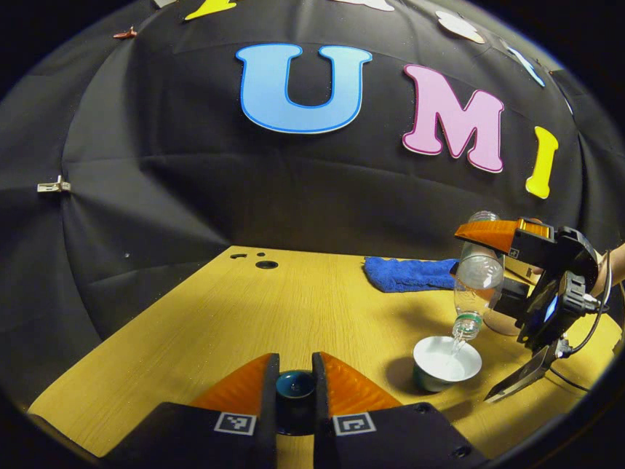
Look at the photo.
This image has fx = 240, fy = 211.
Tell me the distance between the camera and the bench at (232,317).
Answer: Roughly 12.1 inches
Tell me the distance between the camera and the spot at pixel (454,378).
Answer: Roughly 6.2 inches
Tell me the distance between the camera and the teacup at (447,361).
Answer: Roughly 7.5 inches
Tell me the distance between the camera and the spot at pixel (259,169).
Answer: Roughly 21.6 inches
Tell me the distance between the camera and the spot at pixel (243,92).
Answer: Roughly 17.8 inches
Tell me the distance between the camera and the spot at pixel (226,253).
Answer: Roughly 24.6 inches
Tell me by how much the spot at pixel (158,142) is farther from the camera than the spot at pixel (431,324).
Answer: Roughly 6.7 inches
